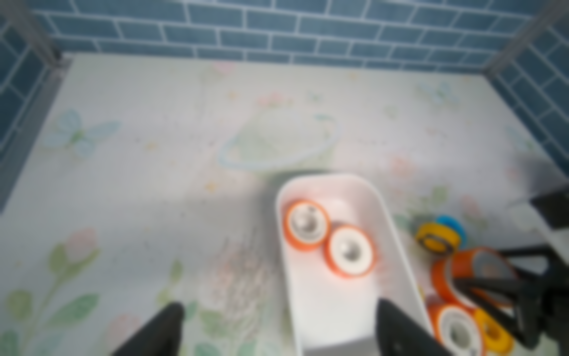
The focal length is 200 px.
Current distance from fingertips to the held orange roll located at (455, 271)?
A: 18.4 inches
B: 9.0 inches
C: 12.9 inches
C
